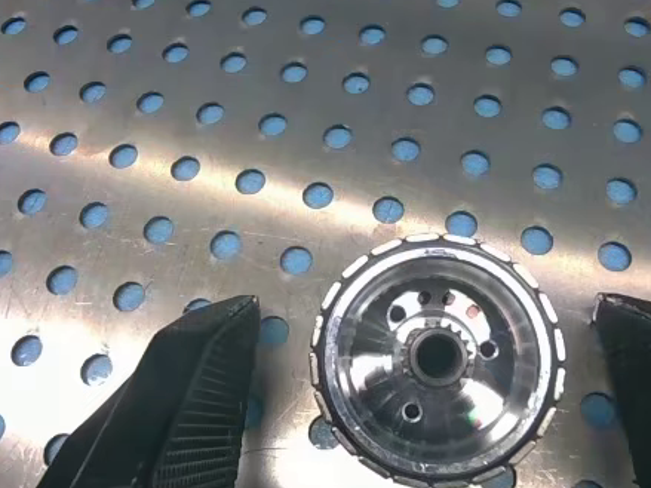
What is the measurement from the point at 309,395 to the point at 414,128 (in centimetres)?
6.3

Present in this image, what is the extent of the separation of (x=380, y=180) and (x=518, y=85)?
0.04 m

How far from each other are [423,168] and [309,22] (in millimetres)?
52

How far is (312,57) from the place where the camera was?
0.14m

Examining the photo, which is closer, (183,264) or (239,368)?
(239,368)

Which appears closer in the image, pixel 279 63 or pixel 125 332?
pixel 125 332

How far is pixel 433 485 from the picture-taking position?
0.10 meters

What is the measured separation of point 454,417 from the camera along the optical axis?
3.64 inches

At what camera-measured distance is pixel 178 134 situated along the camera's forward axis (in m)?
0.14

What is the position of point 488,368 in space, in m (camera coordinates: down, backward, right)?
(0.020, -0.093, 0.027)

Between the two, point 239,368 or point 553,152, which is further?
point 553,152

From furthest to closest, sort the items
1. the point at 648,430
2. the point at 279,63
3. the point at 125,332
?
the point at 279,63 > the point at 125,332 > the point at 648,430

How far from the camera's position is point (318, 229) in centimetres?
12.2

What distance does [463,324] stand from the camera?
96 mm

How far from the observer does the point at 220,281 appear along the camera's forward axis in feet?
0.39

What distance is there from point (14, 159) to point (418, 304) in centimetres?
10.0

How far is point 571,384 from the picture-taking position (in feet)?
0.34

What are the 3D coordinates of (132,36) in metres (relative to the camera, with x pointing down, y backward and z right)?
(-0.053, -0.152, -0.049)

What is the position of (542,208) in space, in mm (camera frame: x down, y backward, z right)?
(-7, -119, 45)

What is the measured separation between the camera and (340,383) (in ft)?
0.32

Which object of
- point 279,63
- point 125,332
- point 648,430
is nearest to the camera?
point 648,430

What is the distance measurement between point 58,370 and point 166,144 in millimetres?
53

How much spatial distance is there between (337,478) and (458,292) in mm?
38
